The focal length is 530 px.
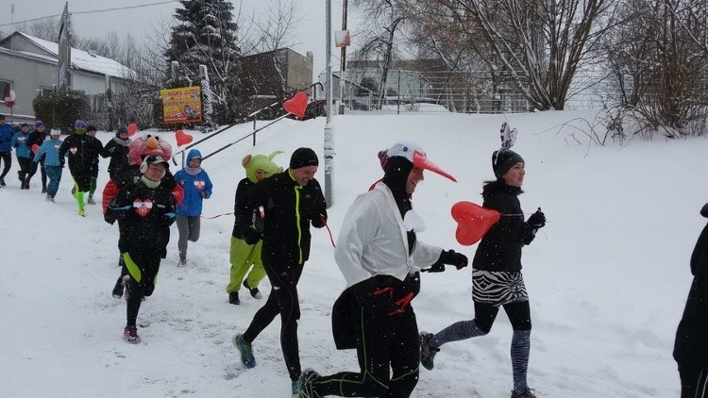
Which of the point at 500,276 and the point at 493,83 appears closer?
the point at 500,276

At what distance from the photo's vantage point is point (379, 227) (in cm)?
294

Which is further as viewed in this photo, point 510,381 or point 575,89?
point 575,89

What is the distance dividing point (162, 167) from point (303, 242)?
1758 mm

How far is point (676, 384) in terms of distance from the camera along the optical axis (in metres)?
4.24

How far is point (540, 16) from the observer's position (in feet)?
36.4

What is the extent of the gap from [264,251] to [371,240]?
3.97ft

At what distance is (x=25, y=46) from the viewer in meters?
38.8

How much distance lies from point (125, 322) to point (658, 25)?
31.1ft

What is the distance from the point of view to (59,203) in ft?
37.8

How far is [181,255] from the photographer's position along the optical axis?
24.6ft

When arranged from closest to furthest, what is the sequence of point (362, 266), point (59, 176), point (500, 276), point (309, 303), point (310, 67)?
point (362, 266) → point (500, 276) → point (309, 303) → point (59, 176) → point (310, 67)

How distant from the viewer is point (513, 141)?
4.31 m

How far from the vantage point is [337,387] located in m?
3.04

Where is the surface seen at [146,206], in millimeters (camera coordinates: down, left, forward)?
(62, 1835, 4760)

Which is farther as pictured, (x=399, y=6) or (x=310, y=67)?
(x=310, y=67)

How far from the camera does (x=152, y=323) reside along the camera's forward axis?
5.25 meters

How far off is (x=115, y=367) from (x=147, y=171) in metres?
1.67

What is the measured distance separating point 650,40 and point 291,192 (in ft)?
26.9

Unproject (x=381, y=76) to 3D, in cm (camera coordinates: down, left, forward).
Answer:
(-616, -141, 2656)

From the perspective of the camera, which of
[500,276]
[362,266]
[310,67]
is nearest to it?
[362,266]

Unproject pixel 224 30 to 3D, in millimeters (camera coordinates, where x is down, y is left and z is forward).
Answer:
(-7763, 5967, 24459)

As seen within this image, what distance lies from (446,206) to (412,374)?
629cm
